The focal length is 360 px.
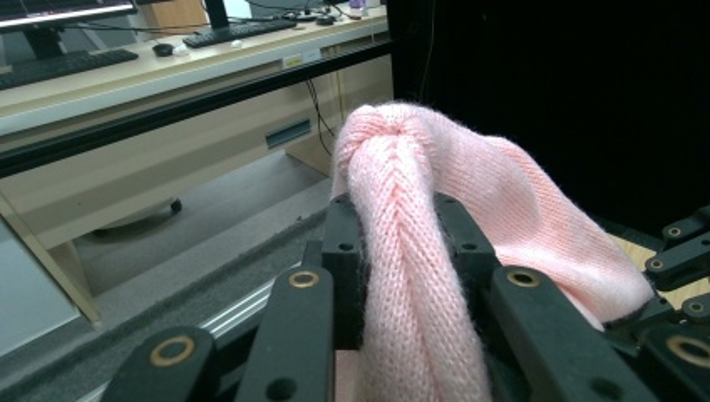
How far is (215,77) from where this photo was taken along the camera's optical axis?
1.159 meters

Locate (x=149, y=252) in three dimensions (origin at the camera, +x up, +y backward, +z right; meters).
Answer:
(-0.211, -1.500, -0.854)

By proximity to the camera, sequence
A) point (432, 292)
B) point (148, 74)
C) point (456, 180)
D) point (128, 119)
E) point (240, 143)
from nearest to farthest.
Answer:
point (432, 292) < point (456, 180) < point (128, 119) < point (148, 74) < point (240, 143)

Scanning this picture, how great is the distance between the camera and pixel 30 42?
121.4cm

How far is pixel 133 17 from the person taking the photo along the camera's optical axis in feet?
5.212

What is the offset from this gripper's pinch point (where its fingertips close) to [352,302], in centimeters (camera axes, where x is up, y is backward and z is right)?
(-1.5, 3.3, -1.0)

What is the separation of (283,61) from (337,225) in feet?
4.310

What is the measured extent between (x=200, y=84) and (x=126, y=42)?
0.776 m

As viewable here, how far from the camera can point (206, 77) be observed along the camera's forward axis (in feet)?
3.711

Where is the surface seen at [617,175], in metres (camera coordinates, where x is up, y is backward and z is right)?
(0.077, -1.060, 0.769)

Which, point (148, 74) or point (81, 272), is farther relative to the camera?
point (81, 272)

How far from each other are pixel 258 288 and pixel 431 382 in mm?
1289

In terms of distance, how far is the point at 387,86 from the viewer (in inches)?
68.20

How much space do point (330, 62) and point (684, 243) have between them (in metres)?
1.012

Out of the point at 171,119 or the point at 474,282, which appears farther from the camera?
the point at 171,119

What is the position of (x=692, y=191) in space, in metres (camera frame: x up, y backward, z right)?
(0.024, -0.939, 0.876)

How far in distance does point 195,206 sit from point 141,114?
1.008 meters

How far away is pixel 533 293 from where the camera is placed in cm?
6.6

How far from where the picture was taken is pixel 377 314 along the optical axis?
7.9 centimetres

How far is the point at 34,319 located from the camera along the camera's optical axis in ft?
3.580

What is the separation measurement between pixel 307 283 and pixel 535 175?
0.430 ft

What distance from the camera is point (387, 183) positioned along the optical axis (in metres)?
0.094

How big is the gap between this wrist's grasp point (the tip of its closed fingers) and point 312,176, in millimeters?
1792

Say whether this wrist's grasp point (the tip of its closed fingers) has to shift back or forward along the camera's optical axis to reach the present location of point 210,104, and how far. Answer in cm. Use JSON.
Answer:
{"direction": "forward", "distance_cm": 77.4}

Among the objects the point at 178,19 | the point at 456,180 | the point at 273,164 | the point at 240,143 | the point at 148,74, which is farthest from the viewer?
the point at 273,164

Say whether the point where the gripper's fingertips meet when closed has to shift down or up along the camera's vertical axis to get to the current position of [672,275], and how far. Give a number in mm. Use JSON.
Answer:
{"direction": "down", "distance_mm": 31}

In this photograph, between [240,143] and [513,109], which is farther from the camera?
[240,143]
